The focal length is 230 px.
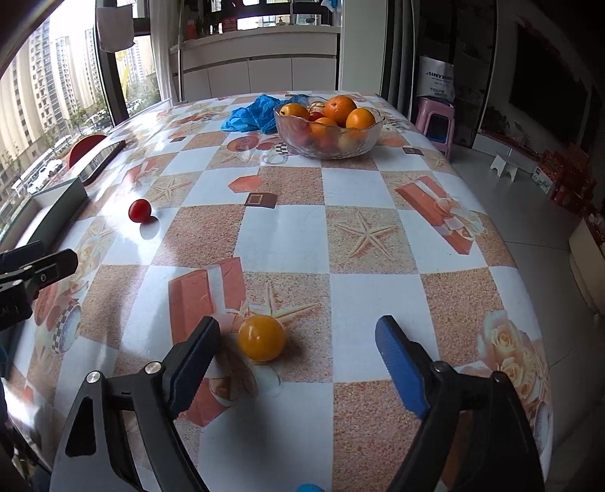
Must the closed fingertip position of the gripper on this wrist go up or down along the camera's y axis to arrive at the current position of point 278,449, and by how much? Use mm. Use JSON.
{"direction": "down", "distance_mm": 52}

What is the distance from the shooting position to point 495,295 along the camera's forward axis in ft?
0.397

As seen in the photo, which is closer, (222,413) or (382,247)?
(222,413)

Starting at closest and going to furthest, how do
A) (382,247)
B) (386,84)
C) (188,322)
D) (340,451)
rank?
(340,451), (188,322), (382,247), (386,84)

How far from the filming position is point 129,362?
0.335 feet

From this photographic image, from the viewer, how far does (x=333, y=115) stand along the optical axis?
0.228 meters

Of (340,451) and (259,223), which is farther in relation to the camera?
(259,223)

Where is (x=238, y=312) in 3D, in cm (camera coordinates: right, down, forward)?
(-3.4, 3.1, 12.8)

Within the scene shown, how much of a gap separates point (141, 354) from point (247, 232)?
4.39 inches

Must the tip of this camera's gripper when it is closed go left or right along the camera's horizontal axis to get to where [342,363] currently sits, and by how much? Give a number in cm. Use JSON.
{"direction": "right", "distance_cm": 2.2}

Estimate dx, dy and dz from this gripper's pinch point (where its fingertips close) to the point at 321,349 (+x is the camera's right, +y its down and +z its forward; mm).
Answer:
(12, 10, -15)

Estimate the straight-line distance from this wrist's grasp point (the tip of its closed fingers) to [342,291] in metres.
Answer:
0.032

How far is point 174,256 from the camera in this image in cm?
15.4

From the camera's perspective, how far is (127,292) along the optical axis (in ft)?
0.435

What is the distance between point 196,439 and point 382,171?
0.271 m

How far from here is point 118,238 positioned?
6.61 inches

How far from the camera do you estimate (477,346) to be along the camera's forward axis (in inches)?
4.06

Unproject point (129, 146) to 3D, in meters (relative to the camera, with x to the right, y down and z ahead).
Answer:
(-0.335, -0.225, 0.335)

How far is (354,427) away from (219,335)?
0.084m

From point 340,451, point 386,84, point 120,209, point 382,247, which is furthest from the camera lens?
point 386,84

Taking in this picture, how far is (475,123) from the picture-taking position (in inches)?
53.36

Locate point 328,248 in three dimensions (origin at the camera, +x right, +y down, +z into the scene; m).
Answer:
(0.021, -0.007, 0.157)

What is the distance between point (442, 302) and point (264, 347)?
11.1 cm

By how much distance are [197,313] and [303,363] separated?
0.222 ft

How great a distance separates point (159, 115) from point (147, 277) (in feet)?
1.905

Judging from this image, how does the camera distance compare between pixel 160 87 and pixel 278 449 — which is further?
pixel 160 87

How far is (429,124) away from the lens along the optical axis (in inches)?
47.95
